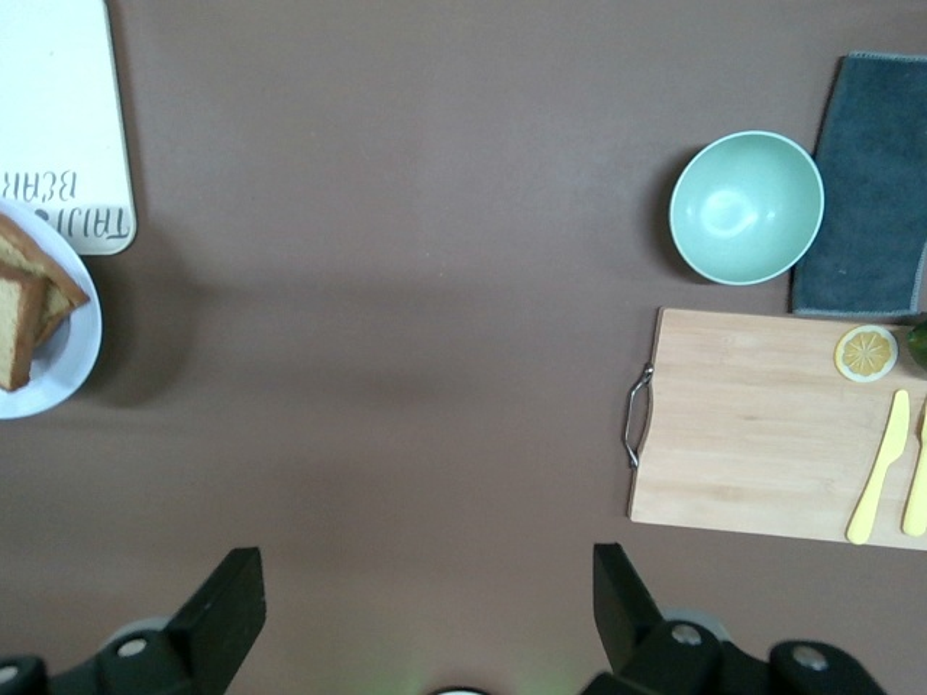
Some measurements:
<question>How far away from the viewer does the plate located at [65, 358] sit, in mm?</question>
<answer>The plate located at [65, 358] sits about 564 mm away.</answer>
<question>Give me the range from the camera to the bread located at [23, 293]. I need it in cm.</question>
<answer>The bread located at [23, 293] sits about 50.2 cm away.</answer>
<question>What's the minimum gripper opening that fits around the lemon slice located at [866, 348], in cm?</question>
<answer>6.0 cm</answer>
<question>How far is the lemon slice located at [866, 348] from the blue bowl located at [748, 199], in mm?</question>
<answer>~194 mm</answer>
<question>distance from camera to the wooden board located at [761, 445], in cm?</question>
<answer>Its depth is about 58.3 cm.</answer>
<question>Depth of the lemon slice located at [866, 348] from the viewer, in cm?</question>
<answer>Roughly 55.2 cm from the viewpoint.</answer>
